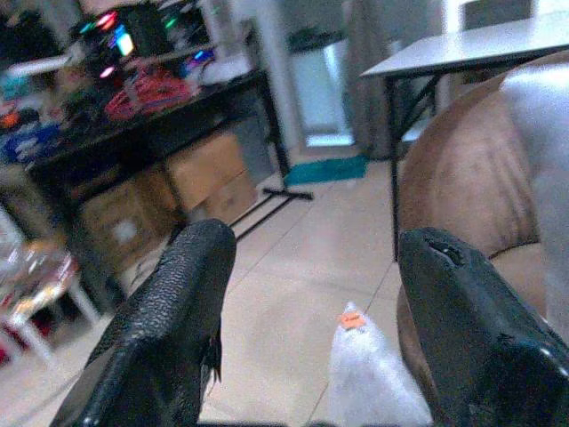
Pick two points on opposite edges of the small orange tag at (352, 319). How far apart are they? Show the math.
Real size ~ 4.5 cm
Endpoints: (340, 323), (362, 317)
Apparent size = sqrt((362 - 340)**2 + (323 - 317)**2) = 23 px
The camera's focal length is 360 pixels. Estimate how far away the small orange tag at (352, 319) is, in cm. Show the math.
Depth = focal length * real size / apparent size = 360 * 4.5 / 23 = 70.4 cm
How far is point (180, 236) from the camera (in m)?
0.09
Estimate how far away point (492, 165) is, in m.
0.72
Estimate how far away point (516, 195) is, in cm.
73.4
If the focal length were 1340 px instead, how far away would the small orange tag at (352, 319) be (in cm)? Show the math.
Depth = focal length * real size / apparent size = 1340 * 4.5 / 23 = 262.2 cm
